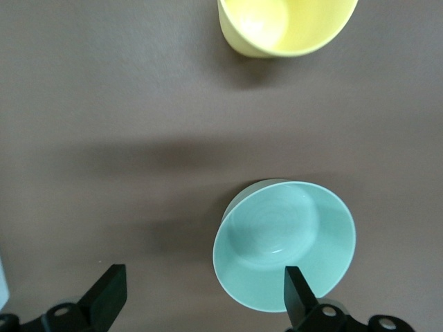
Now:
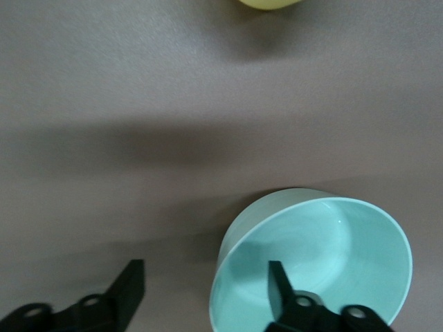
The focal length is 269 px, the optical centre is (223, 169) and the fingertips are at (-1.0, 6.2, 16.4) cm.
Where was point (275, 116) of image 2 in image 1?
[262, 127]
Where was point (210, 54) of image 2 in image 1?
[217, 84]
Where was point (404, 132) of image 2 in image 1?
[357, 140]
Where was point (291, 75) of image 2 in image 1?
[273, 99]
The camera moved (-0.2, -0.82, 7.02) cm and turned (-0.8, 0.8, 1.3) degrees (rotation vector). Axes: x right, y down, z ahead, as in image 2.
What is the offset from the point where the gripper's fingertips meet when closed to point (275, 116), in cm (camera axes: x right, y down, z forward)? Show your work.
Same point in image 1: (262, 127)
Lens distortion: small
Without the rotation = (262, 127) rotated by (0.8, -0.8, -1.3) degrees = (257, 122)
Shift in x = 257 - 275 = -18 px
Pixels from centre = 257 - 223 = 34 px
Depth = (focal length * move right - pixels from centre * move ahead) / shift = (269 * (-0.2) - 34 * 7.02) / (-18) = (-53.8 - 238.68) / (-18) = -292.48 / (-18) = 16.2 cm
Right of the camera = (x - centre x) * depth / focal length = (275 - 223) * 16.2 / 269 = 3.1 cm
Down from the camera = (y - centre y) * depth / focal length = (116 - 169) * 16.2 / 269 = -3.2 cm
Offset = (right, down, depth) - fingertips = (3.1, -3.2, 16.2) - (-1.0, 6.2, 16.4) = (4.1, -9.4, -0.2) cm
Between the fingers? no
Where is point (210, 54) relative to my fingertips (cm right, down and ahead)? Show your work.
Same point in image 1: (217, 84)
Lens distortion: small
Without the rotation = (217, 84) rotated by (0.8, -0.8, -1.3) degrees = (211, 80)
Shift in y = 80 - 54 = 26 px
Pixels from centre = 80 - 169 = -89 px
Depth = (focal length * move down - pixels from centre * move ahead) / shift = (269 * (-0.82) - (-89) * 7.02) / 26 = (-220.58 - (-624.78)) / 26 = 404.2 / 26 = 15.5 cm
Right of the camera = (x - centre x) * depth / focal length = (210 - 223) * 15.5 / 269 = -0.7 cm
Down from the camera = (y - centre y) * depth / focal length = (54 - 169) * 15.5 / 269 = -6.6 cm
Offset = (right, down, depth) - fingertips = (-0.7, -6.6, 15.5) - (-1.0, 6.2, 16.4) = (0.3, -12.8, -0.9) cm
Between the fingers? no
